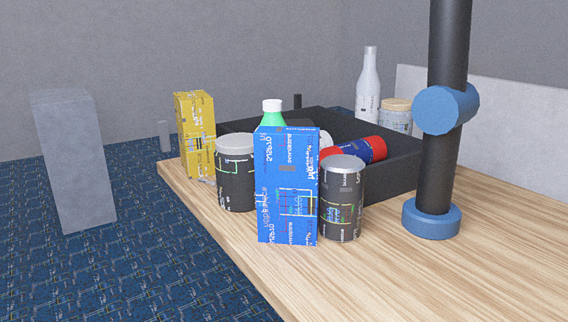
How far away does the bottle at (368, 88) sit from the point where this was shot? 100.7 centimeters
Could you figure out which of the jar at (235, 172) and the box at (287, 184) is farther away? the jar
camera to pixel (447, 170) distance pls 58.8 centimeters
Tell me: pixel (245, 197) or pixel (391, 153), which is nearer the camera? pixel (245, 197)
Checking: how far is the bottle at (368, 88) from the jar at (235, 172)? 48.8 centimeters
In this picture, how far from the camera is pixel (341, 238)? 60.5 centimeters
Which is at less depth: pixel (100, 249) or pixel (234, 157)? pixel (234, 157)
